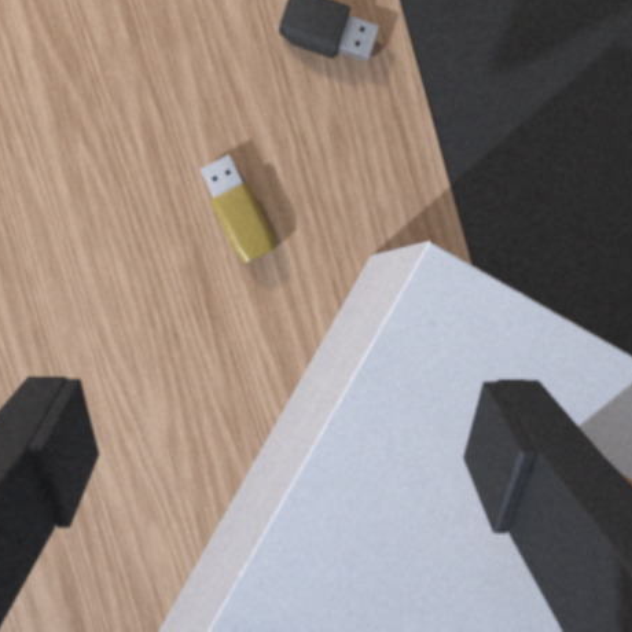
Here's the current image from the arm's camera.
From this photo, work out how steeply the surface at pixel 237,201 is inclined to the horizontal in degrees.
0
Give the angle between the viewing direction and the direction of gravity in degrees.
7
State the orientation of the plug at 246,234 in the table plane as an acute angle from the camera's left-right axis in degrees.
64
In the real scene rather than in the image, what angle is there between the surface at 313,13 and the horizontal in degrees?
0
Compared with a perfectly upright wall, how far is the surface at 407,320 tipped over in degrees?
90
